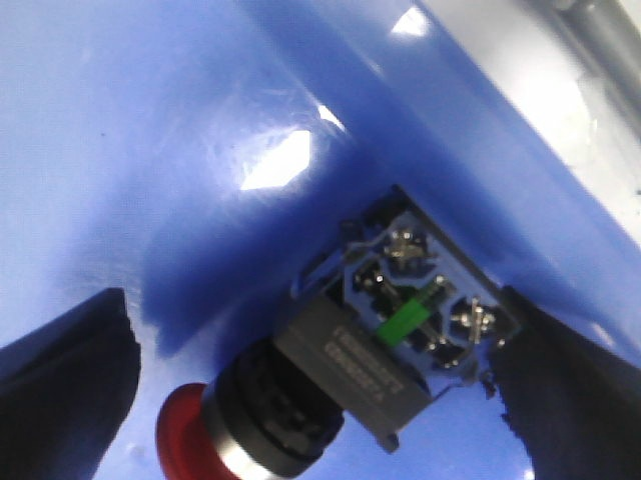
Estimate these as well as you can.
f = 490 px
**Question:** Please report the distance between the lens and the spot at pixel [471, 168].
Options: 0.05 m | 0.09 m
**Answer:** 0.09 m

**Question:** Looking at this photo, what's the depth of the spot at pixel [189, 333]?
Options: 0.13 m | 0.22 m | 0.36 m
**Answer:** 0.13 m

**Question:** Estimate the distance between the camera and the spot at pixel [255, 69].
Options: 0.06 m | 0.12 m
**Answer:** 0.12 m

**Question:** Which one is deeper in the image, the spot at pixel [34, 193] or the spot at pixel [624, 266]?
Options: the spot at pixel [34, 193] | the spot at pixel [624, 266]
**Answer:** the spot at pixel [34, 193]

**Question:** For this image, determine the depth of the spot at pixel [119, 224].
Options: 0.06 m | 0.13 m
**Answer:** 0.13 m

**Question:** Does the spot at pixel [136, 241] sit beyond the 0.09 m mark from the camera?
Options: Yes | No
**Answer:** Yes

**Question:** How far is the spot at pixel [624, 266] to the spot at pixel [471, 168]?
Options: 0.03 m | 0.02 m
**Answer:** 0.03 m

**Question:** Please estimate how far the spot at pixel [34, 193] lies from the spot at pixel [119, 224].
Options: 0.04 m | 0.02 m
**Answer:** 0.02 m

